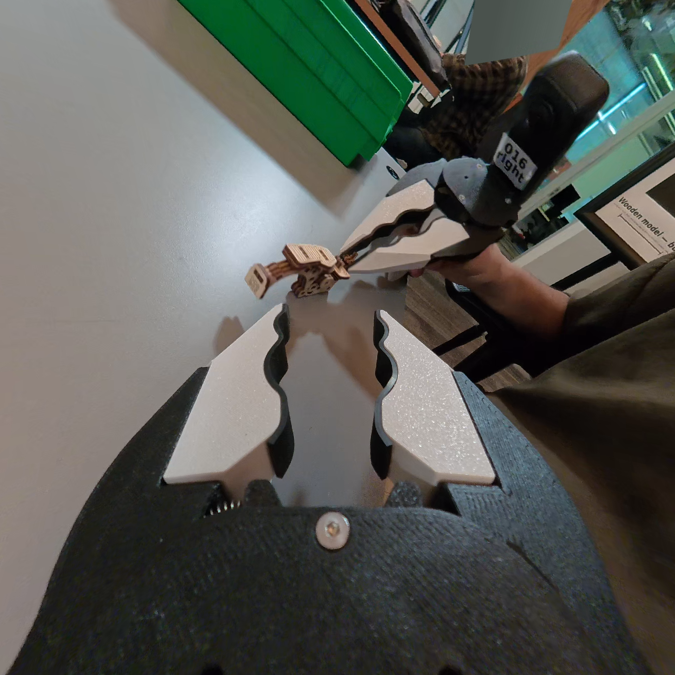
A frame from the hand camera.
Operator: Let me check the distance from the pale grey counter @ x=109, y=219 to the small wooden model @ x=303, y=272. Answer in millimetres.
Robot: 107 mm
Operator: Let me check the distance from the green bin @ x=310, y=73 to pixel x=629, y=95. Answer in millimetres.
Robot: 6520 mm
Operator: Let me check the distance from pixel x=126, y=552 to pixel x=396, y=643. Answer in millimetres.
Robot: 47 mm
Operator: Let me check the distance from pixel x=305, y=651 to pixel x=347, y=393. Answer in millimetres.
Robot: 160 mm
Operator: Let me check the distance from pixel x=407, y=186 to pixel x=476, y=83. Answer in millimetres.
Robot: 1828 mm
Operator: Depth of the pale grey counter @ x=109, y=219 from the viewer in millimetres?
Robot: 153 mm
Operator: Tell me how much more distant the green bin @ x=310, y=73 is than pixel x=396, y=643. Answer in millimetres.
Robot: 290 mm
